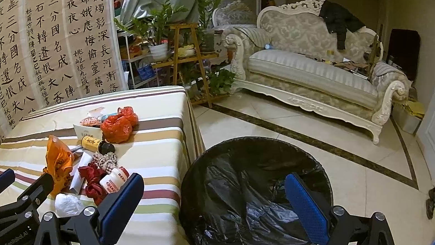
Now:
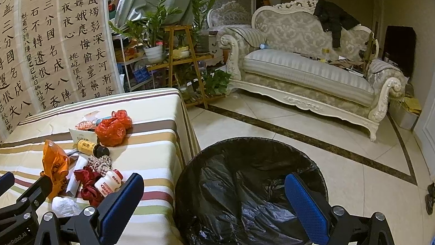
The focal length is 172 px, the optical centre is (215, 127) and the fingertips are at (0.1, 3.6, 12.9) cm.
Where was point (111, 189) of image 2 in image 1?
[117, 187]
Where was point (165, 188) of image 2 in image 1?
[172, 187]
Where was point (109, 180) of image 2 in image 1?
[114, 177]
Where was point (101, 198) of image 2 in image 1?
[106, 196]
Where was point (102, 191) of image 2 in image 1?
[107, 188]
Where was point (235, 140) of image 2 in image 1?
[242, 140]
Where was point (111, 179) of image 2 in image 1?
[117, 177]
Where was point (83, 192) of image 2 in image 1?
[87, 189]
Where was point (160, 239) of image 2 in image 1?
[167, 239]
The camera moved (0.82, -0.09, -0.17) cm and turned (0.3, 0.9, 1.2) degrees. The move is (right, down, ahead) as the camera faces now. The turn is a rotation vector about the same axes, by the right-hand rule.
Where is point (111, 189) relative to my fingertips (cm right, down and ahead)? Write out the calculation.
Same point in image 1: (117, 187)
Lens distortion: too large to triangulate
Depth by eye ≈ 17.2 cm
Right of the camera ≈ -12.6 cm
Down from the camera ≈ 7.6 cm
Offset = (right, down, depth) − fingertips = (-12.6, 7.6, 17.2) − (0.1, 3.6, 12.9) = (-12.7, 4.0, 4.3) cm
Would closing now pinch that exact spot? no
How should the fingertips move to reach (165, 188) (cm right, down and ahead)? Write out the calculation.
Same point in image 1: (172, 187)
Lens distortion: small
Corrected for the turn = (172, 187) rotated by (-0.3, -0.9, -1.2) degrees = (170, 189)
Shift in x = 170 − 165 = 5 px, too small to triangulate
Depth by eye ≈ 19.7 cm
Right of the camera ≈ -6.2 cm
Down from the camera ≈ 7.6 cm
Offset = (right, down, depth) − fingertips = (-6.2, 7.6, 19.7) − (0.1, 3.6, 12.9) = (-6.3, 4.0, 6.8) cm
Would closing now pinch that exact spot? no
